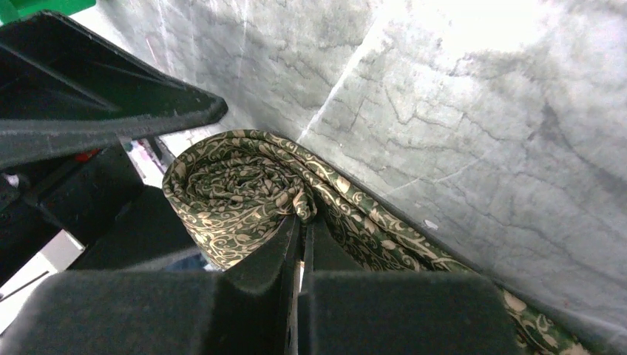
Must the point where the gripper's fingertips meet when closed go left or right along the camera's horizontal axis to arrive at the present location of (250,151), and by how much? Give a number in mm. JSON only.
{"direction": "left", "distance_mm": 25}

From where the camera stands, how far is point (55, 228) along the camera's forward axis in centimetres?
16.8

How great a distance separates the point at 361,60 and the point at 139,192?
182 mm

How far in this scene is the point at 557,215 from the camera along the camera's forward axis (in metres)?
0.064

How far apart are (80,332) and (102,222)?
18.6cm

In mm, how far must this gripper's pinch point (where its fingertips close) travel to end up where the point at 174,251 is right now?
80

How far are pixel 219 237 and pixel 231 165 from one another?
0.110 ft

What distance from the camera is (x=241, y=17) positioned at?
110mm

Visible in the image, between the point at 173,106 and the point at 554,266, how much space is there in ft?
0.413

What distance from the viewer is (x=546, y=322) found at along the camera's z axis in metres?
0.080

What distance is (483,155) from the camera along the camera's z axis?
69 mm

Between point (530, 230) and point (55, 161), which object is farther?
point (55, 161)

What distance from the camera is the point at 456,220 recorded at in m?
0.087

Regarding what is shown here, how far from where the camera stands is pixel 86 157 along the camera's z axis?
16.7cm

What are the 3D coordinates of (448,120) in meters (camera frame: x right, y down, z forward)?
(0.028, -0.012, 0.070)

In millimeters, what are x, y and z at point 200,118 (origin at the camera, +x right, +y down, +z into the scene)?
(-44, -21, 119)

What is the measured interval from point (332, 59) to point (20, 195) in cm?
16.1

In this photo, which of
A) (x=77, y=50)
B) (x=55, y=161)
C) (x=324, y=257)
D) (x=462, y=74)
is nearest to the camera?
(x=462, y=74)

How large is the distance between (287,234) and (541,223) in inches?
2.82

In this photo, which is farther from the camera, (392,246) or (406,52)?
(392,246)

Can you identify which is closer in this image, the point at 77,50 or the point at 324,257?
the point at 324,257

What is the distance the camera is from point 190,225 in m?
0.134

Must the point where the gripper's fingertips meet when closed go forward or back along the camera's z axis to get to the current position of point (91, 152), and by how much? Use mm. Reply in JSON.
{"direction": "forward", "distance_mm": 20}

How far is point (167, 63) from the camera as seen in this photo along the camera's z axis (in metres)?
0.206

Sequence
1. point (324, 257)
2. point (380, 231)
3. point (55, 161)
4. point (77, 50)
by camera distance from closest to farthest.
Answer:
1. point (324, 257)
2. point (380, 231)
3. point (77, 50)
4. point (55, 161)

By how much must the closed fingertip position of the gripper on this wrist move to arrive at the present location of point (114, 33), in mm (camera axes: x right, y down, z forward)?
(-173, -143, 128)

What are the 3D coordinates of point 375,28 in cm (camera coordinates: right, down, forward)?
(1.3, -3.3, 7.1)
